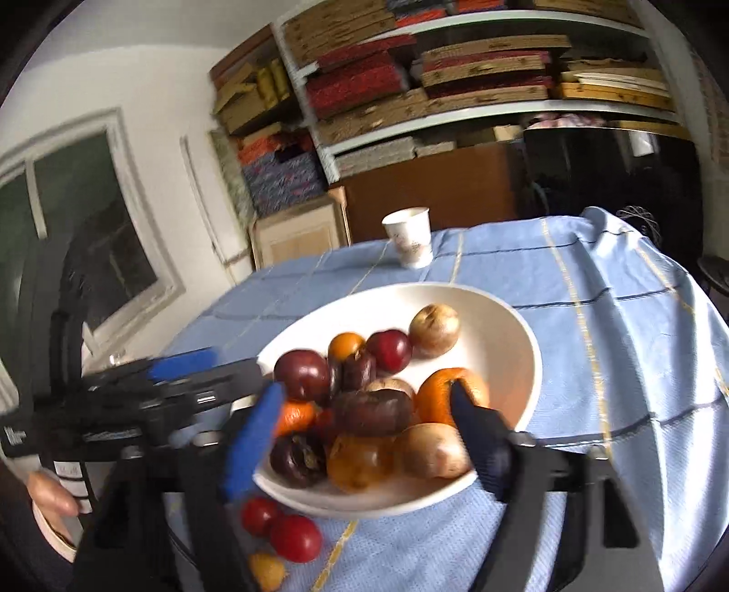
- If I'm looking through this camera, how far away is the paper cup? (Unit: mm)
- About 411 mm.
- How wide is the paper cup from the gripper's point of view? (Unit: mm)
- About 65 mm.
- From where this photo was taken, how far away is the white bowl? (Unit: mm)
- About 185 mm.
